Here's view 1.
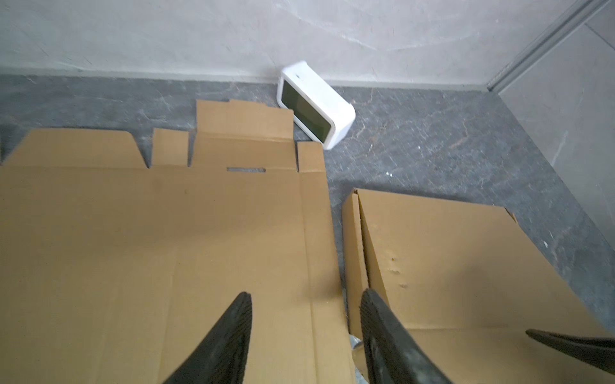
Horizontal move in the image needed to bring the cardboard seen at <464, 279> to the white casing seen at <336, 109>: left.
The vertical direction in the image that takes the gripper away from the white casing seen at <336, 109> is down.
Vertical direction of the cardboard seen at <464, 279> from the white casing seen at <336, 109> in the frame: down
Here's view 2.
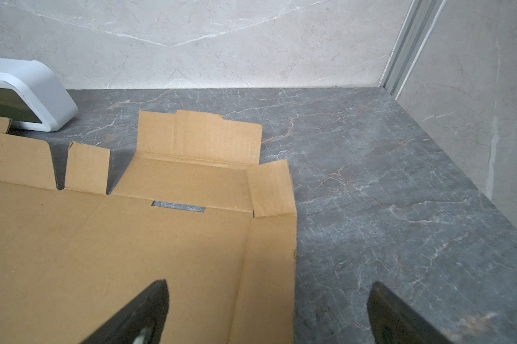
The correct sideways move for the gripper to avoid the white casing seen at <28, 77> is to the right.
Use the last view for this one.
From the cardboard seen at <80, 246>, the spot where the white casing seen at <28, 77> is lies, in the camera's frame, 11.8 cm left, 17.2 cm up and 6.0 cm forward.
